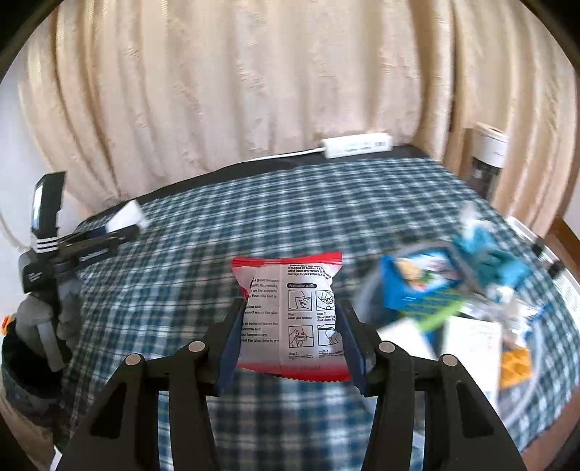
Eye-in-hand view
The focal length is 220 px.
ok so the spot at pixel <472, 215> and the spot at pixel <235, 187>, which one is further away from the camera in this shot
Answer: The spot at pixel <235, 187>.
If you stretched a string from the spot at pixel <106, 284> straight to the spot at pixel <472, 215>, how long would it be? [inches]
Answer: Approximately 21.3 in.
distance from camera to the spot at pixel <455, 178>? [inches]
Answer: Approximately 15.2 in.
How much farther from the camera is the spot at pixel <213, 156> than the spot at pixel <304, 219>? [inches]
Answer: Approximately 7.1 in.
